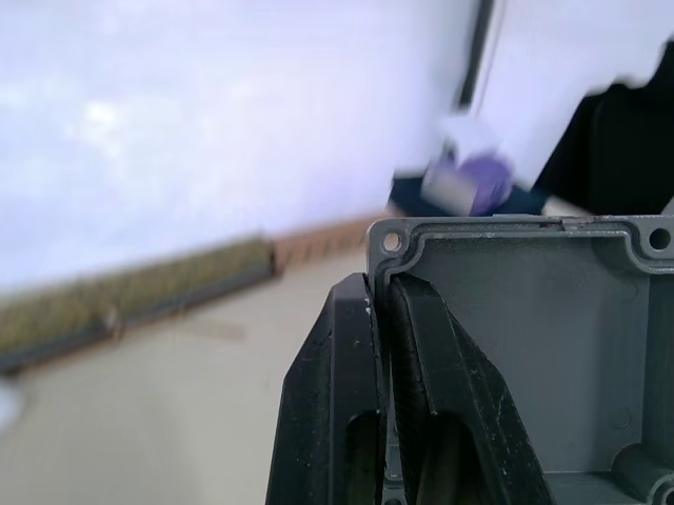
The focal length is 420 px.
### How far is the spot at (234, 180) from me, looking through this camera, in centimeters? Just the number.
77.1

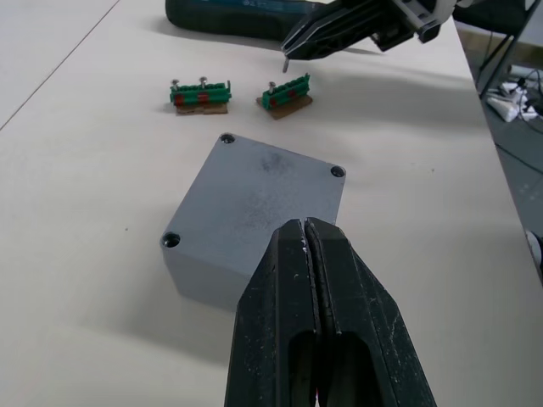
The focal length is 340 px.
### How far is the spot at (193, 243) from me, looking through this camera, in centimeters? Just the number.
14.3

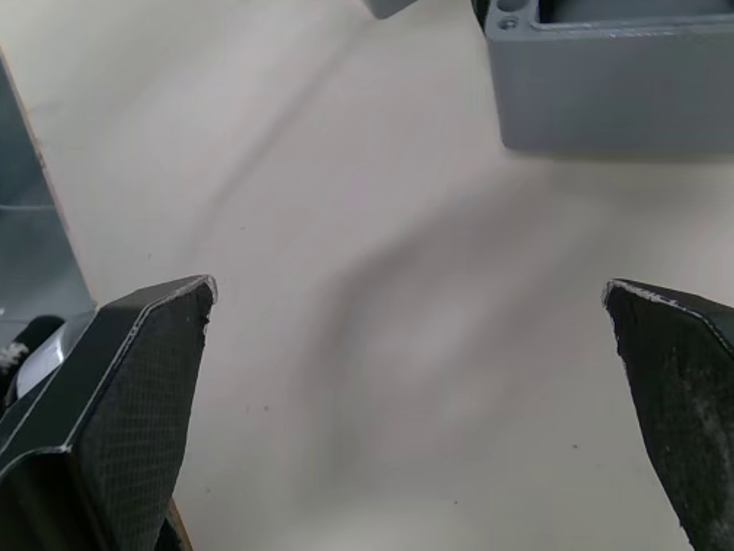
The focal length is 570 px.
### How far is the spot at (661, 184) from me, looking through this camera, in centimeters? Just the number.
15.4

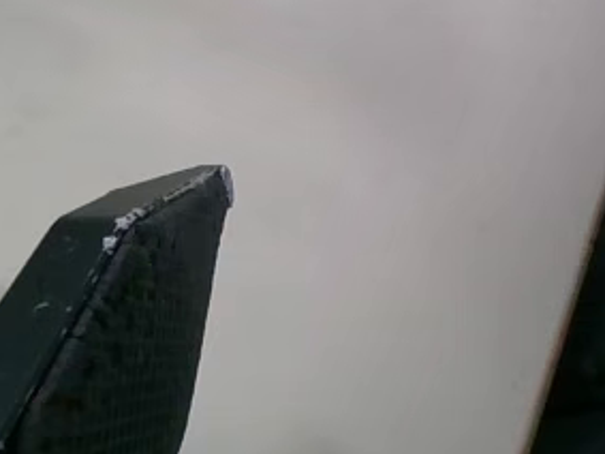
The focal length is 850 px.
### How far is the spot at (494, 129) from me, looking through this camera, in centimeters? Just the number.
17.3

